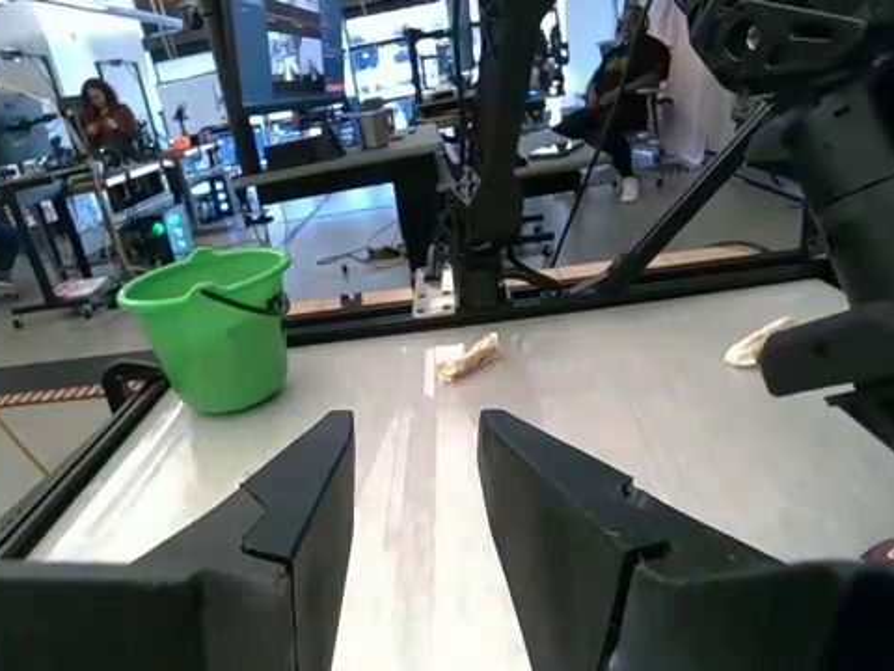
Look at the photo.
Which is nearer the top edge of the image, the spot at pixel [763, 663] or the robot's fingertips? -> The robot's fingertips are nearer the top of the image than the spot at pixel [763, 663].
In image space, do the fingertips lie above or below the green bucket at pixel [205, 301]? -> In the picture, the fingertips are below the green bucket at pixel [205, 301].
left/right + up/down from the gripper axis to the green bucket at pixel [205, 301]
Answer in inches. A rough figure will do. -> You'd move 6 inches to the left and 4 inches down.
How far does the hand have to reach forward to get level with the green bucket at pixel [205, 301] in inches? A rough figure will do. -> 16 inches more.
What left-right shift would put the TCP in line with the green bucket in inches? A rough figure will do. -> Just about 6 inches to the left.
